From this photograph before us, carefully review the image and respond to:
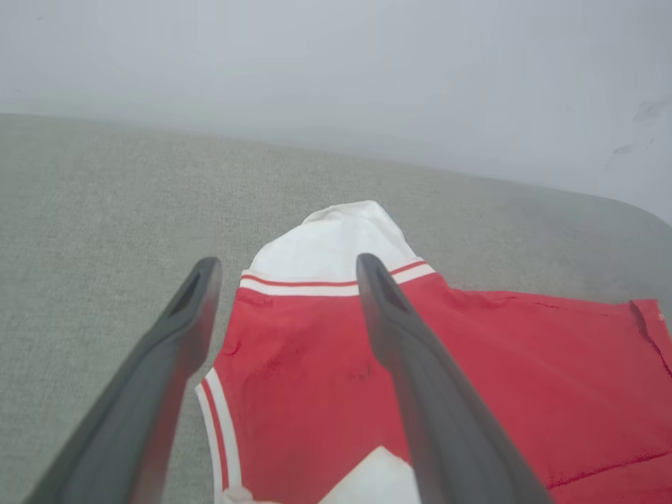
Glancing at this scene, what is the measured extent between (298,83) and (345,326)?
0.424 metres

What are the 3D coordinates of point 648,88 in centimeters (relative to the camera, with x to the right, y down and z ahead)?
(57.3, -30.0, 64.2)

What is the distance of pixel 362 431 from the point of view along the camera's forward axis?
224 mm

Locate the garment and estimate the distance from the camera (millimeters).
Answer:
(523, 384), 280 millimeters

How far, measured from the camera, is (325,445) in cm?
21.2

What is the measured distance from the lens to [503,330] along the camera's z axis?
0.309m

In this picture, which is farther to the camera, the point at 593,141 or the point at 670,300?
the point at 593,141

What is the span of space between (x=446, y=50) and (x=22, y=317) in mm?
610

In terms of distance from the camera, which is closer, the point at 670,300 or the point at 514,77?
the point at 670,300

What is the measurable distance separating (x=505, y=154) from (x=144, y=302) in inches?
27.85

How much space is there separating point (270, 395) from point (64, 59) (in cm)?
56.6

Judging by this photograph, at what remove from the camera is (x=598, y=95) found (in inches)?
25.11

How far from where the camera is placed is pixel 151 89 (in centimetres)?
50.2

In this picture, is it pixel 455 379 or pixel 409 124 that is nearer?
pixel 455 379

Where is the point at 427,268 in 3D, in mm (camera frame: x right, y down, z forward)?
(78, 14, 306)

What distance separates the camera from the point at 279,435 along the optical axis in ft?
0.681

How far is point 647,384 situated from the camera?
320 millimetres

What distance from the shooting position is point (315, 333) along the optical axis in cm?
25.4
